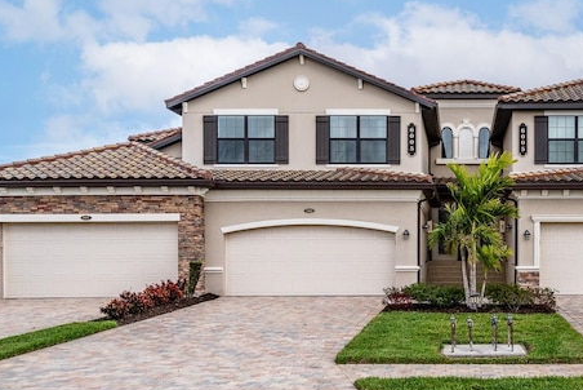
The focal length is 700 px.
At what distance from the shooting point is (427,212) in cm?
2597

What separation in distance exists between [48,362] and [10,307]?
8354 millimetres

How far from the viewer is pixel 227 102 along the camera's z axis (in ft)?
73.4

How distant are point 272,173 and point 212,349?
1016cm

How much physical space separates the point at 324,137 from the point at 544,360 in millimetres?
12648

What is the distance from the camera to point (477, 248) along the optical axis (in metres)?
17.1

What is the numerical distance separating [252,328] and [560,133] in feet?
43.5

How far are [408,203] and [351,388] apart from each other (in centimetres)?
1242

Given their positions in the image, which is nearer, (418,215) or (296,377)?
(296,377)

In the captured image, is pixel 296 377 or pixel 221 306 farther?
pixel 221 306

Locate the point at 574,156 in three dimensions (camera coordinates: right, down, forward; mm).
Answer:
(9039, -1215, 22297)

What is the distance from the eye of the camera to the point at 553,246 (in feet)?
69.4

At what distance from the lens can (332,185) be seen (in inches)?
811

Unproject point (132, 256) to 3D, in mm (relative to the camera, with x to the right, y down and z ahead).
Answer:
(-4689, 1805, 20718)

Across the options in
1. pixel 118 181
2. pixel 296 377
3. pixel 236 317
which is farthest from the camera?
pixel 118 181

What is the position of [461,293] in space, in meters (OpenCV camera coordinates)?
(4.25, 2.47, 17.48)

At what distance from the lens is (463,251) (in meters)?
17.5

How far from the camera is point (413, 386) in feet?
28.8

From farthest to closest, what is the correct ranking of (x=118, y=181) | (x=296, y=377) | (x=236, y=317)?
1. (x=118, y=181)
2. (x=236, y=317)
3. (x=296, y=377)

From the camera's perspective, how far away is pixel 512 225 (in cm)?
2221

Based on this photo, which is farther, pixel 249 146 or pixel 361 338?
pixel 249 146

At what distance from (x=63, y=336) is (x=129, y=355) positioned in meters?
2.23

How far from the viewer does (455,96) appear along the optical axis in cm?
2849
